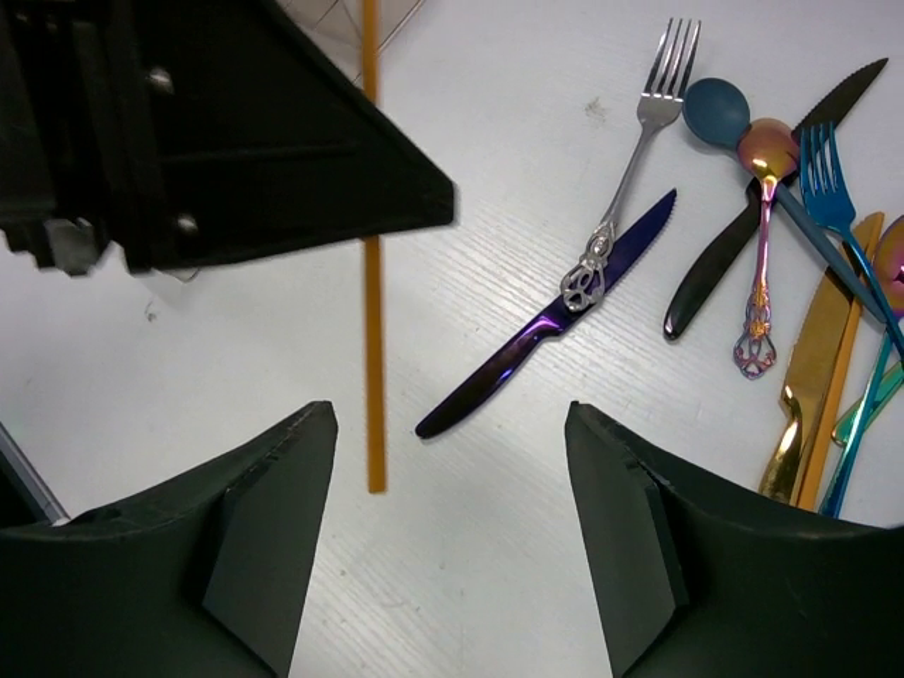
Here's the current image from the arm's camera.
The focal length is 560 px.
With y pointing up, when moving the mouse from the purple knife seen at (544, 322) to the silver fork seen at (636, 156), is the vertical offset positive or negative?
A. positive
B. negative
A
Would a rightward sideways sweep of the gripper, in the camera's view, be the direction that could clip the purple knife seen at (544, 322)?
A. no
B. yes
B
